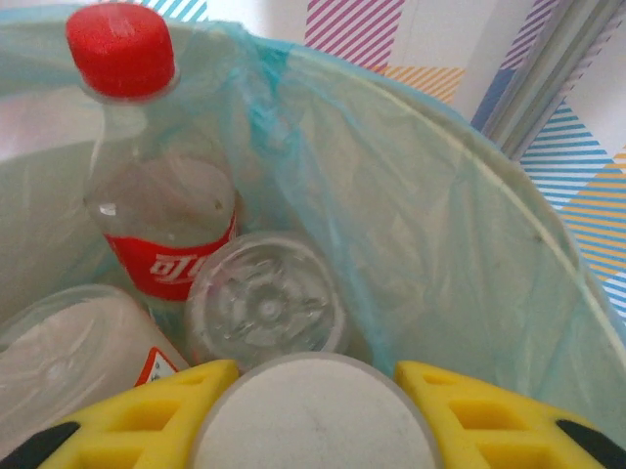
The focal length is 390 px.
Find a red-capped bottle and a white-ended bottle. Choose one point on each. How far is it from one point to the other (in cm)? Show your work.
Red-capped bottle: pixel (161, 187), depth: about 14.9 cm
White-ended bottle: pixel (313, 430), depth: about 6.2 cm
Offset in the image plane: about 7.7 cm
Depth offset = 14.9 - 6.2 = 8.7 cm
Distance = sqrt(offset in the image plane^2 + depth offset^2) = sqrt(7.7^2 + 8.7^2) = 11.6 cm
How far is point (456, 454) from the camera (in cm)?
5.5
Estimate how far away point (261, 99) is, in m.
0.148
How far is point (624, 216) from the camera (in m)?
0.341
